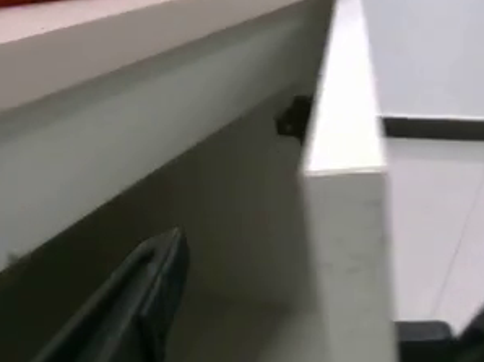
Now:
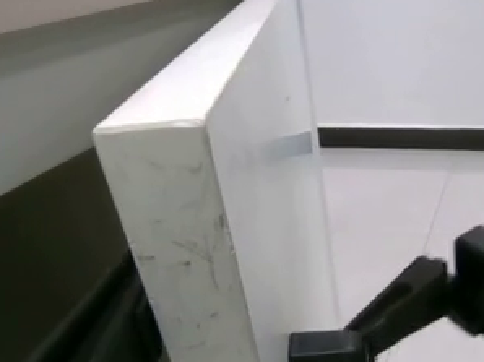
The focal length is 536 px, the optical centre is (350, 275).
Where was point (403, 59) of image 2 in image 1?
[444, 51]
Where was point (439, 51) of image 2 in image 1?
[481, 44]
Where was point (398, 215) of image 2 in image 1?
[434, 206]
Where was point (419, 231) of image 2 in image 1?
[454, 223]
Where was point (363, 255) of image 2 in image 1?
[398, 245]
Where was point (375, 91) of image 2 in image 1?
[415, 83]
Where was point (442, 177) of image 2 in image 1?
[478, 170]
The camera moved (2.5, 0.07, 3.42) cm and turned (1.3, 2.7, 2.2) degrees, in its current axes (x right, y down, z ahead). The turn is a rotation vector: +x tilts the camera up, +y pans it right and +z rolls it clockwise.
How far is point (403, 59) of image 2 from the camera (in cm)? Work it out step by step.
In image 1: (444, 51)
Lens distortion: small
Corrected for the turn = (444, 51) rotated by (-1.3, -2.7, -2.2) degrees = (409, 64)
Shift in x = 409 - 403 = 6 px, too small to triangulate
Depth by eye ≈ 163.5 cm
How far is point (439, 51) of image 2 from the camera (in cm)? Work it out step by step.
In image 1: (481, 44)
Lens distortion: small
Corrected for the turn = (481, 44) rotated by (-1.3, -2.7, -2.2) degrees = (445, 56)
Shift in x = 445 - 439 = 6 px, too small to triangulate
Depth by eye ≈ 161.3 cm
